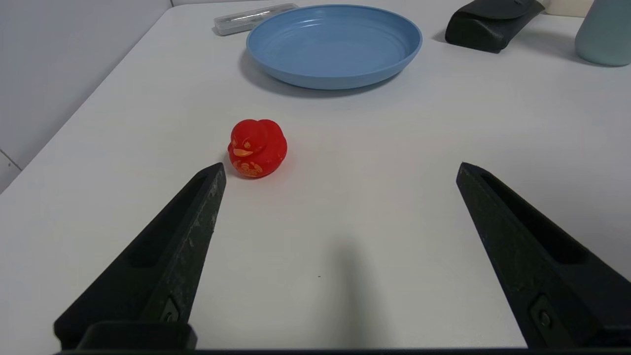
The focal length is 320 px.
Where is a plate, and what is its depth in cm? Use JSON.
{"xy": [335, 45], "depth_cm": 39.6}
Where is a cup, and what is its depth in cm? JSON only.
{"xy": [604, 32], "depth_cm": 32.5}
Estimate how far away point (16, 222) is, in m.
0.228
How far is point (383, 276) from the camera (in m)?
0.186
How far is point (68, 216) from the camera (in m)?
0.230
